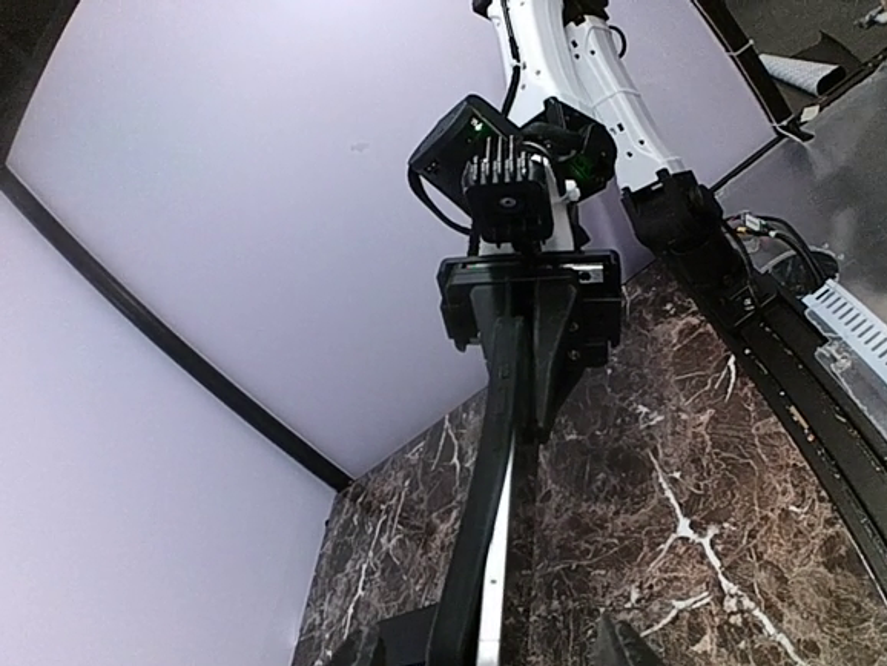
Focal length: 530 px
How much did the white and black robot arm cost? The photo doesn't show what the robot arm cost, so I can't tell.
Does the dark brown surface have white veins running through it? Yes, the dark brown surface has white, marble-like veins.
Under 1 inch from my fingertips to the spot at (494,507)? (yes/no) no
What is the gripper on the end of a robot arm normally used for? Grasping and moving objects.
